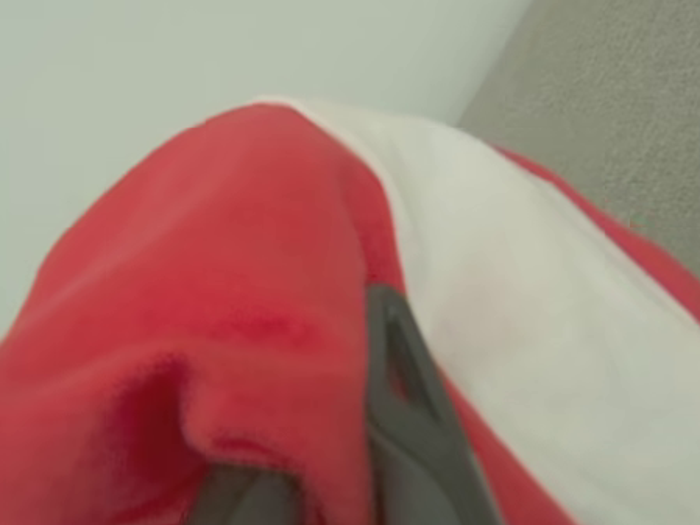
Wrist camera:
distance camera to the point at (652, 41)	36.4 cm
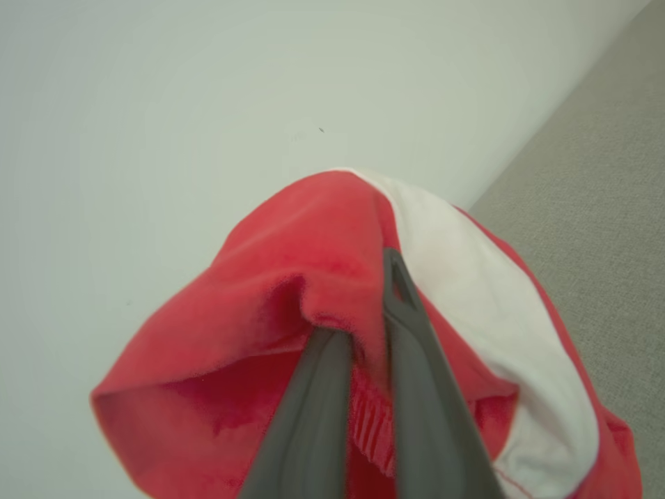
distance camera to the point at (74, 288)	42.6 cm
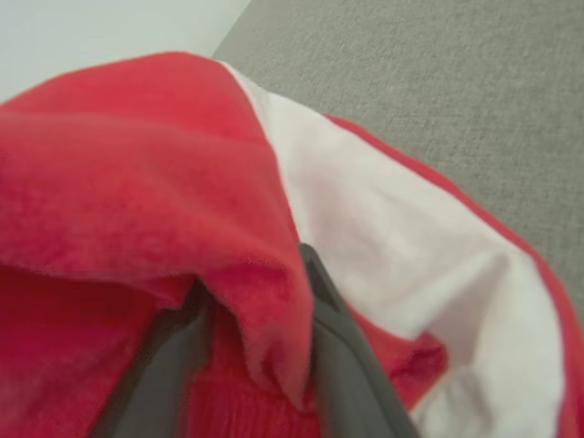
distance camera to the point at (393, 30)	21.3 cm
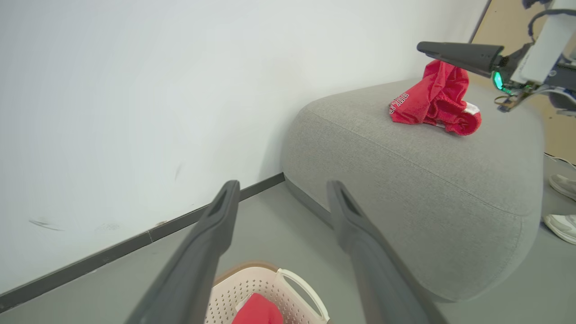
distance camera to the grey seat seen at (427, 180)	39.5 cm
